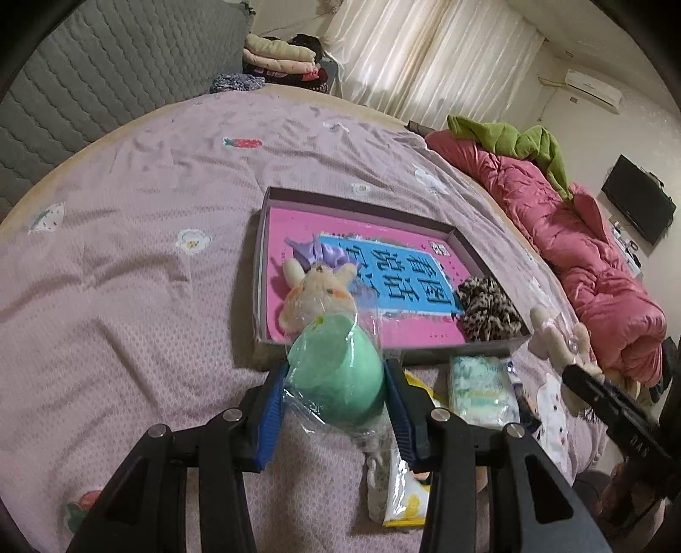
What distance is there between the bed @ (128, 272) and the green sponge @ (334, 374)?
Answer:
The distance is about 21.3 centimeters.
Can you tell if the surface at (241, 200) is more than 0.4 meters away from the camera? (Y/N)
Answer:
N
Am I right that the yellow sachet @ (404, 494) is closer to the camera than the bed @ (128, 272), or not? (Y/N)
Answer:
Y
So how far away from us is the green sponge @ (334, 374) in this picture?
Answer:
Estimated at 9.4 centimeters.
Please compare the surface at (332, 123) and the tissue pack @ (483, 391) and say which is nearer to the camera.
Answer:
Looks like the tissue pack @ (483, 391).
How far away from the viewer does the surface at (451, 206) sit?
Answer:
Approximately 49.6 centimeters.
